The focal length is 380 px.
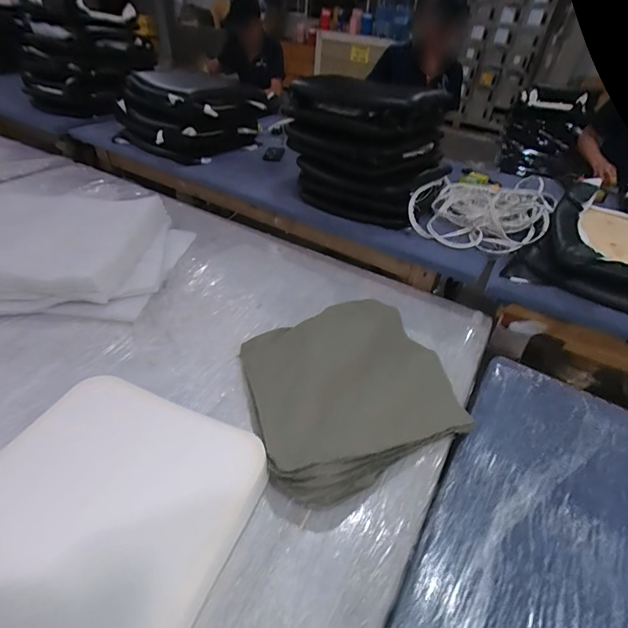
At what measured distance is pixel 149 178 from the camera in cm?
169.7

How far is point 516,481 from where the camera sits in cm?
75.9

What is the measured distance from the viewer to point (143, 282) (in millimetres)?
1088

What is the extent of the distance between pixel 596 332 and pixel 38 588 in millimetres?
1283

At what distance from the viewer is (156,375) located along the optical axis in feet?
3.018

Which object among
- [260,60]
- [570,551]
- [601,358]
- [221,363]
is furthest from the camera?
[260,60]

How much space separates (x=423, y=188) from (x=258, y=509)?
1.086 meters

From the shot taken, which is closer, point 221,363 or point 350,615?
point 350,615

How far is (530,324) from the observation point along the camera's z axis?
1.102 meters

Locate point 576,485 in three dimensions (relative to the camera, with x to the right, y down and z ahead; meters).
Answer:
(0.522, 0.340, 0.764)

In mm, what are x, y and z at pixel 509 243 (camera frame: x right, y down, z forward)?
(609, -219, 1194)

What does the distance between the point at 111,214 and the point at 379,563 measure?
49.38 inches

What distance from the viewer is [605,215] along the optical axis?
1.197 metres

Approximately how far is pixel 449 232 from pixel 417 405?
656mm

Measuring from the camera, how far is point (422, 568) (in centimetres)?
64.3

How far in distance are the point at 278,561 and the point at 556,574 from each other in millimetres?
464

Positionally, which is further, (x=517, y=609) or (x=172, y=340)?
(x=172, y=340)

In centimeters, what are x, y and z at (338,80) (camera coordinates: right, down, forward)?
(7.4, -70.2, 115.3)

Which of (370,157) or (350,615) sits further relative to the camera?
(370,157)

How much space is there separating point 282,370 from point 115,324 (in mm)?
499

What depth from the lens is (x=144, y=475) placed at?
2.253 feet

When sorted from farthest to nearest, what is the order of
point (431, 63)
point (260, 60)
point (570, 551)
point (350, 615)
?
point (260, 60)
point (431, 63)
point (570, 551)
point (350, 615)

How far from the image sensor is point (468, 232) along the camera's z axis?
1261 mm
